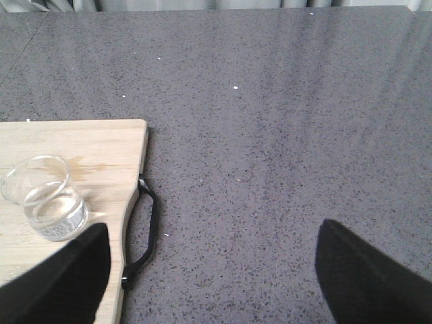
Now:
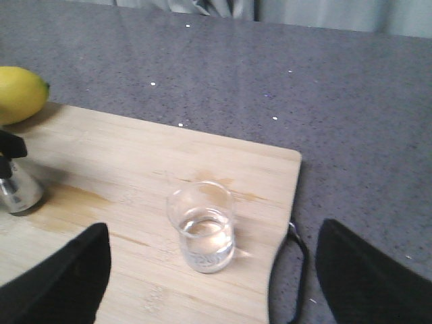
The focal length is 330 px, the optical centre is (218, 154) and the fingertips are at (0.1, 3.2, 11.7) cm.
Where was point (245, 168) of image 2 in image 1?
[94, 144]
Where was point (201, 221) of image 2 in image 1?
[50, 197]
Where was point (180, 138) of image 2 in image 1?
[25, 131]
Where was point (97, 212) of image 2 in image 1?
out of view
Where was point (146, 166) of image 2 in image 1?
out of view
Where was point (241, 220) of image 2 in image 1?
[94, 188]
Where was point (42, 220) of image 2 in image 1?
out of view
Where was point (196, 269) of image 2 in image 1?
[52, 240]
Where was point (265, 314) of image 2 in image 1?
[120, 254]
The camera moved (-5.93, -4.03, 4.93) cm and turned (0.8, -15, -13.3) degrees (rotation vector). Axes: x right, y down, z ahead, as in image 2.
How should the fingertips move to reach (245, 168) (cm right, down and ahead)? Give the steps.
Same point in image 1: (94, 144)
Lens distortion: small
With the camera's turn undone = (94, 144) rotated by (-0.8, 15, 13.3) degrees = (190, 132)
Parallax in x = 190 − 245 = -55 px
Pixels from centre = 190 − 218 = -28 px
Depth = (focal length × move right − pixels from centre × move ahead) ÷ parallax = (330 × (-5.93) − (-28) × 4.93) ÷ (-55) = (-1956.9 − (-138.04)) ÷ (-55) = -1818.86 ÷ (-55) = 33.1 cm
Right of the camera = (x − centre x) × depth ÷ focal length = (245 − 218) × 33.1 ÷ 330 = 2.7 cm
Down from the camera = (y − centre y) × depth ÷ focal length = (168 − 154) × 33.1 ÷ 330 = 1.4 cm
From the fingertips = (right, down, depth) − fingertips = (2.7, 1.4, 33.1) − (0.1, 3.2, 11.7) = (2.6, -1.8, 21.4) cm
Is that point where the fingertips would close? no
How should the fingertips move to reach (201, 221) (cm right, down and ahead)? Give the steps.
Same point in image 1: (50, 197)
Lens distortion: small
With the camera's turn undone = (50, 197) rotated by (-0.8, 15, 13.3) degrees = (142, 171)
Parallax in x = 142 − 201 = -59 px
Pixels from centre = 142 − 218 = -76 px
Depth = (focal length × move right − pixels from centre × move ahead) ÷ parallax = (330 × (-5.93) − (-76) × 4.93) ÷ (-59) = (-1956.9 − (-374.68)) ÷ (-59) = -1582.22 ÷ (-59) = 26.8 cm
Right of the camera = (x − centre x) × depth ÷ focal length = (201 − 218) × 26.8 ÷ 330 = -1.4 cm
Down from the camera = (y − centre y) × depth ÷ focal length = (221 − 154) × 26.8 ÷ 330 = 5.4 cm
From the fingertips = (right, down, depth) − fingertips = (-1.4, 5.4, 26.8) − (0.1, 3.2, 11.7) = (-1.5, 2.2, 15.1) cm
Is that point where the fingertips would close? no
